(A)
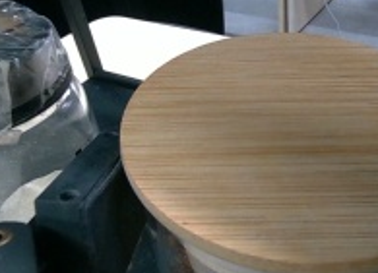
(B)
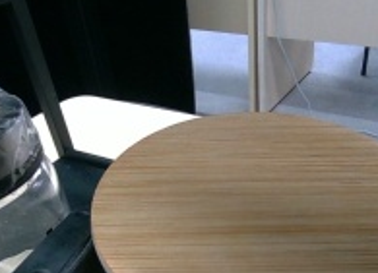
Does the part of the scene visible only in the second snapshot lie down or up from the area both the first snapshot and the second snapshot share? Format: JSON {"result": "up"}
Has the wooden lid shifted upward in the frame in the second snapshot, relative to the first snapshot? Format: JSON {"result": "no"}
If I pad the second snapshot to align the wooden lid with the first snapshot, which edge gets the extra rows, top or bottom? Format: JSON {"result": "bottom"}
